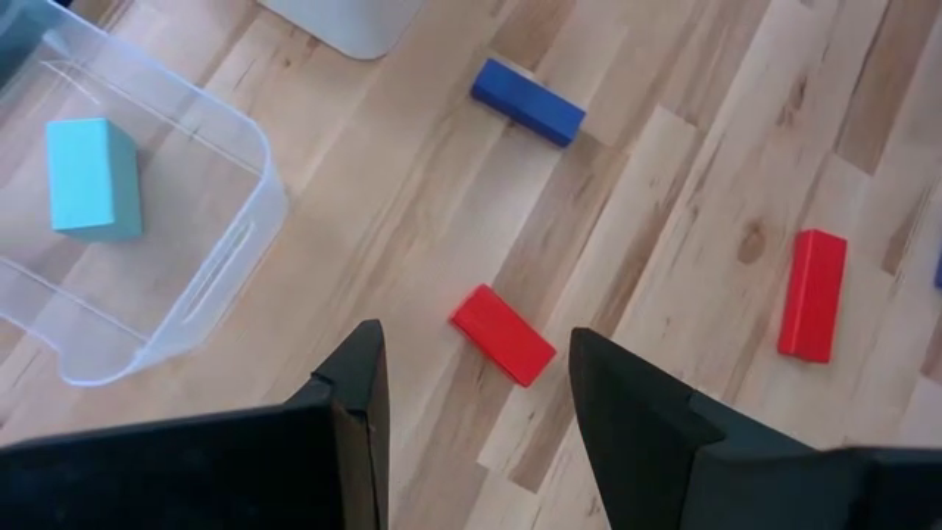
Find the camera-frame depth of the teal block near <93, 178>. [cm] 25.2
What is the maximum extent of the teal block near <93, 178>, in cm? 6.6
